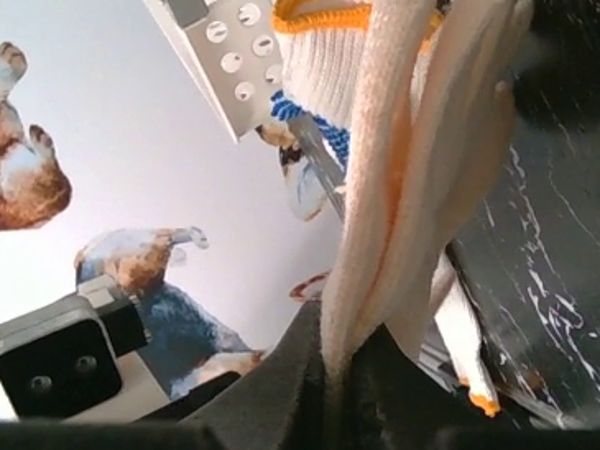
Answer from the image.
How far away does the surface at (94,56) sit from the point where this was shot? Measure in mm. Digits only.
837
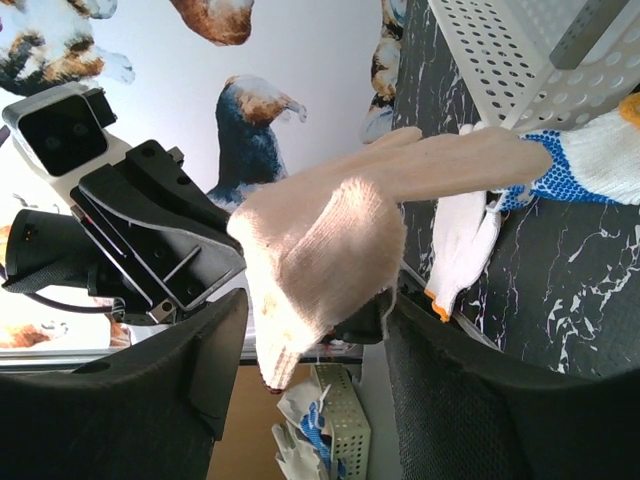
How far away does the surface at (170,16) sit from the point where this was shot? Measure in mm. Digits only.
679
